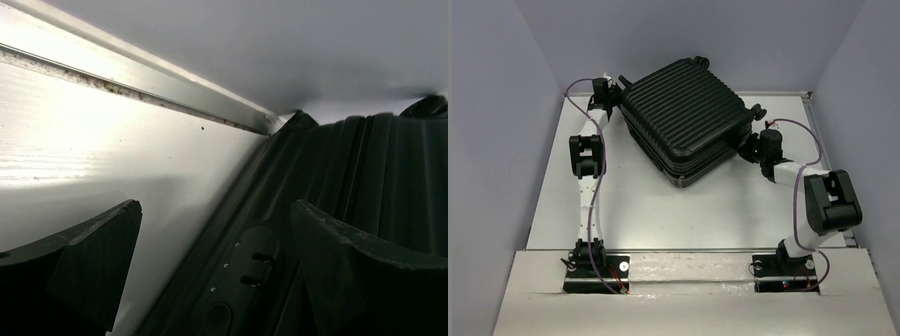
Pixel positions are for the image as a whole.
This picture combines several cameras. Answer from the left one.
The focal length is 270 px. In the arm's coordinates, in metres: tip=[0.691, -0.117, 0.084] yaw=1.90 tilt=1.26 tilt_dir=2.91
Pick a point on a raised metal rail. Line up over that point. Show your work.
Raised metal rail: pixel (141, 86)
Going straight down, the gripper lands at: (149, 199)
Error right in the picture ≈ -0.009 m
Error up in the picture ≈ 0.071 m
Picture right, in the arm's axes = (cos(yaw), sin(yaw)) = (cos(1.90), sin(1.90)) = (-0.323, 0.946)
Picture up, in the arm's axes = (-sin(yaw), cos(yaw)) = (-0.946, -0.323)
Move = error right × picture right + error up × picture up = -0.009 × (-0.323, 0.946) + 0.071 × (-0.946, -0.323) = (-0.064, -0.031) m
Goal = tip + move = (0.691, -0.117) + (-0.064, -0.031) = (0.627, -0.148) m
Distance to move = √((-0.064)² + (-0.031)²) = 0.071 m
Lined up before moving (within 0.02 m)? 0.071 ≥ 0.02, so no
